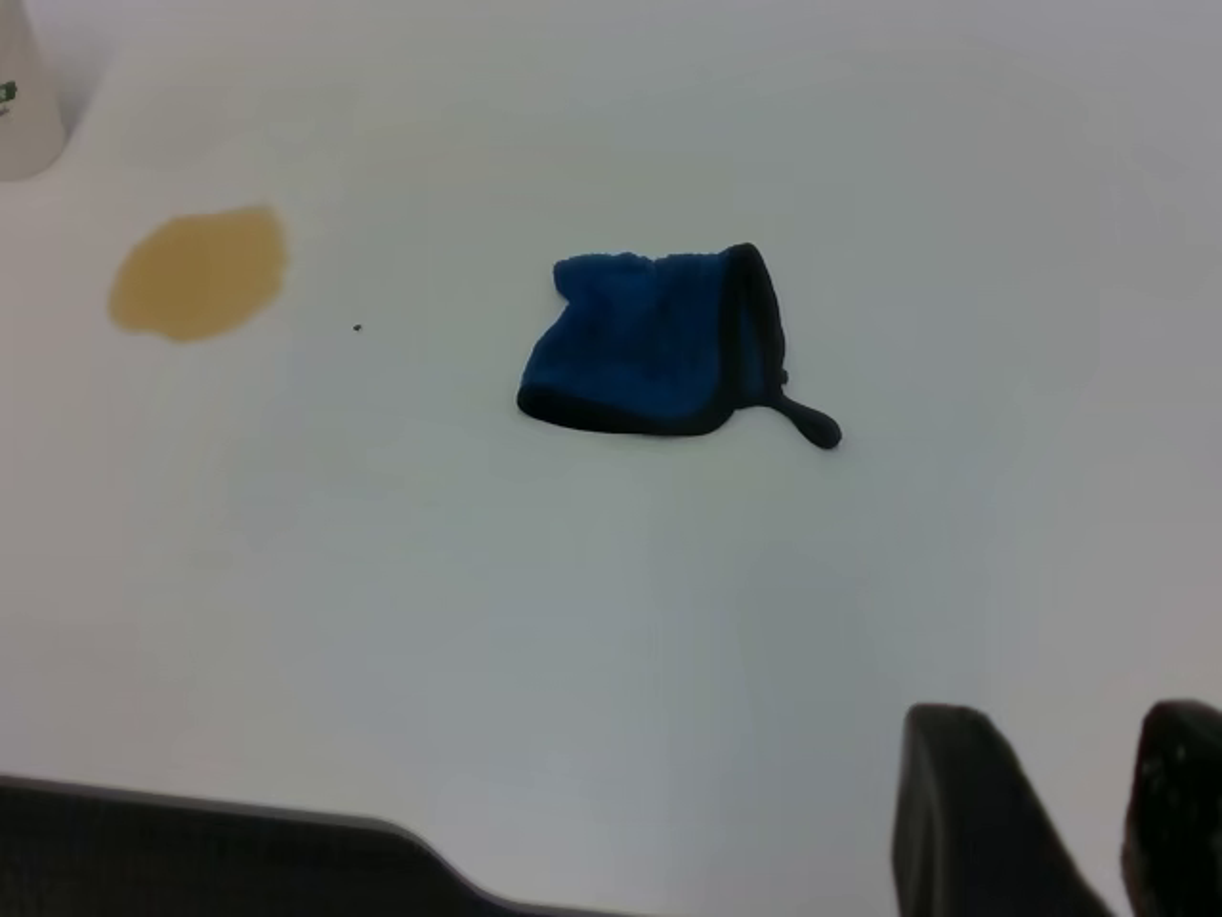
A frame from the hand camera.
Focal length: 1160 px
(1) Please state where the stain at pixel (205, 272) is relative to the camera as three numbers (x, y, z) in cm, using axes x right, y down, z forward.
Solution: [-20.7, -10.3, 61.3]
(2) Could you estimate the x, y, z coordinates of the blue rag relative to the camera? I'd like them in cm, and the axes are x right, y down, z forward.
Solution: [3.1, -6.2, 58.0]
